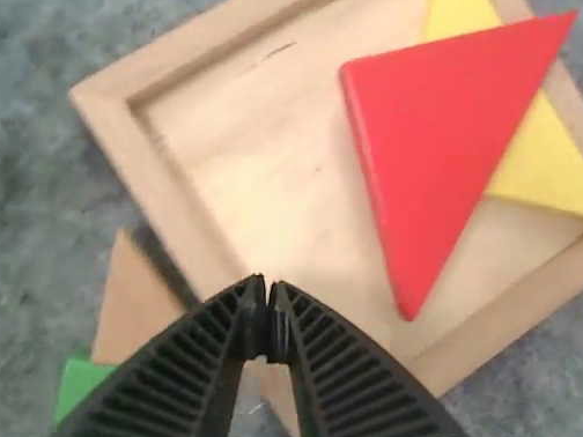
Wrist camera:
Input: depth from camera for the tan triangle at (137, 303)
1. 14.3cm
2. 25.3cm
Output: 1.
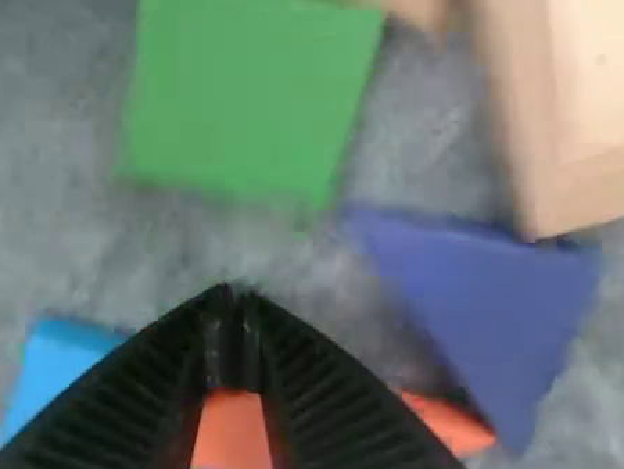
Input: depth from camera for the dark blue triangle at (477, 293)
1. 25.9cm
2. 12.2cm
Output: 2.
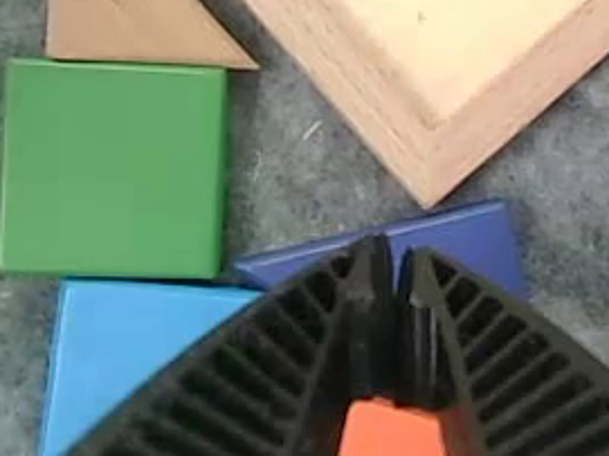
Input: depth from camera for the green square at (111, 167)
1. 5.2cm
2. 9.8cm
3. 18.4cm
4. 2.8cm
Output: 3.
